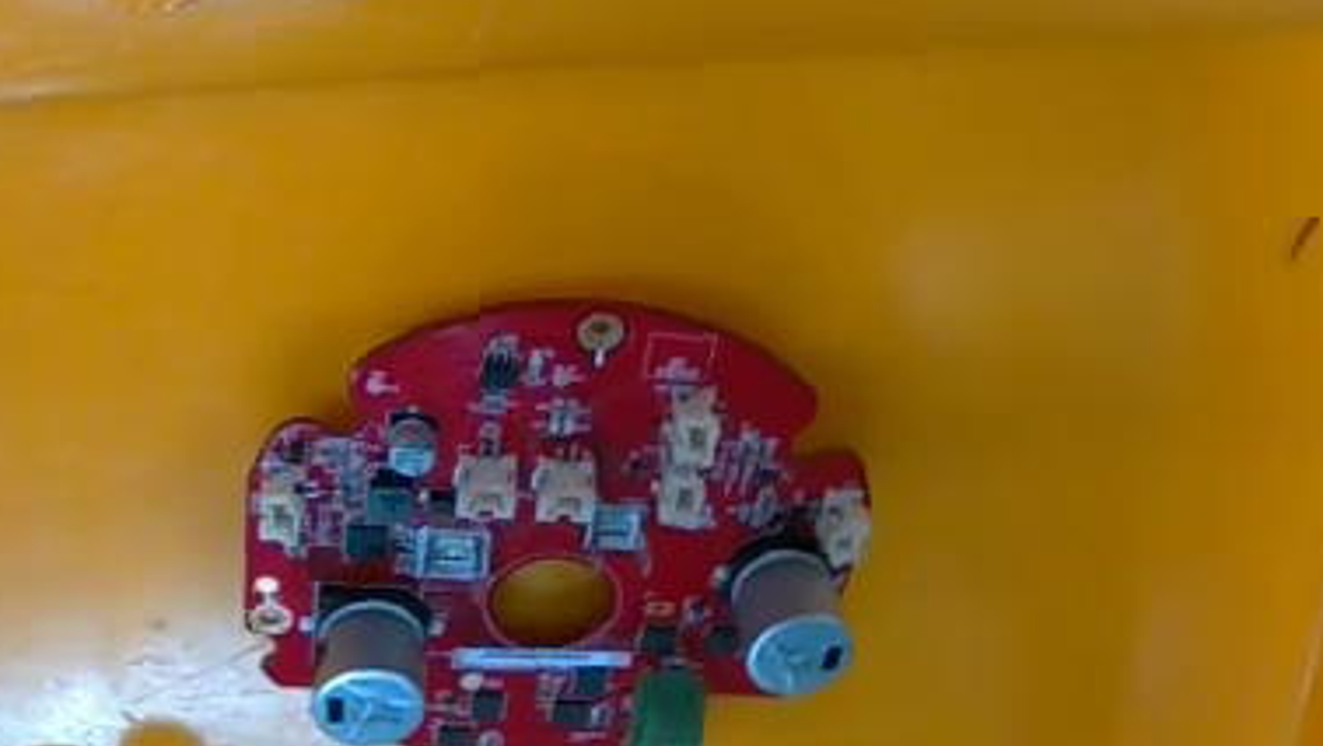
Determine the physical width of the silver cylinder located at [789, 621]. (in centimetres) Tell me briefly.
Answer: About 1.5 centimetres across.
Guess the length of the silver cylinder located at [789, 621]. (in centimetres) Tell me briefly.
Answer: Somewhere around 2.1 centimetres.
Guess how far the silver cylinder located at [789, 621] is from the lens. (in centimetres) Tell me briefly.
Answer: It's 19.8 centimetres away.
Distance of the red circuit board located at [656, 457] from the lens, in centimetres? Tell me briefly.
Answer: Roughly 19.8 centimetres from the viewpoint.
